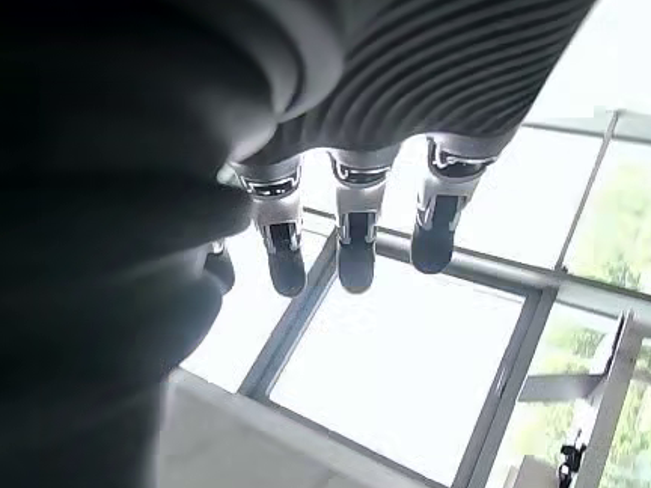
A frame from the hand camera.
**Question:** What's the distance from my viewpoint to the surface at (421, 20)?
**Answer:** Maybe 81 mm.

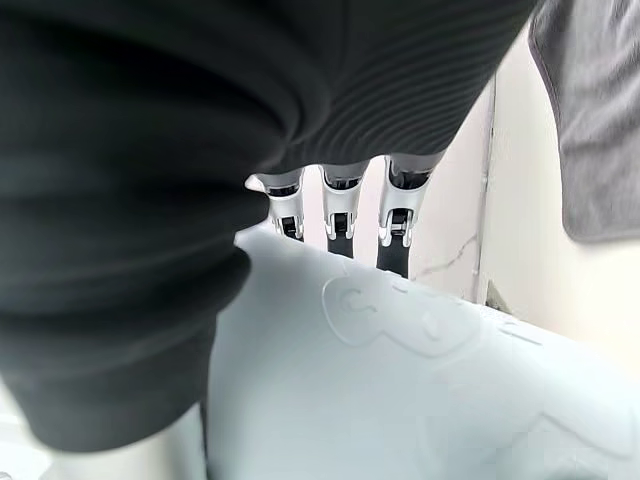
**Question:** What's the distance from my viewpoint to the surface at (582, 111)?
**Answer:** Maybe 365 mm.

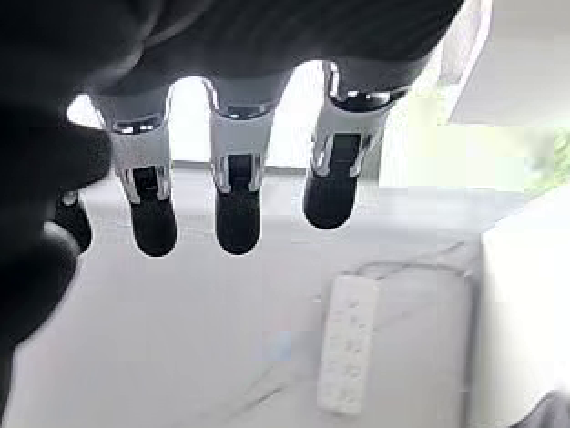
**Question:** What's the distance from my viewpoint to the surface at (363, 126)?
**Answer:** Maybe 150 mm.

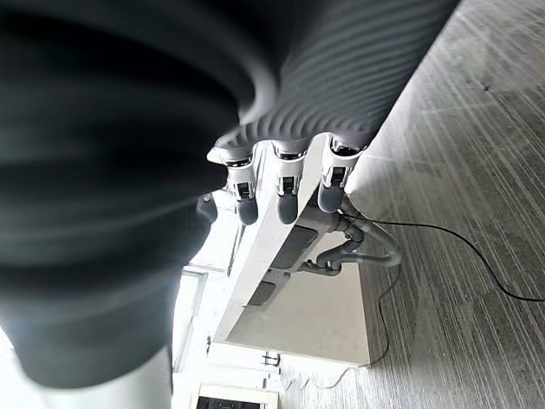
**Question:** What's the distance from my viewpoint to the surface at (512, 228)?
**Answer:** Maybe 791 mm.

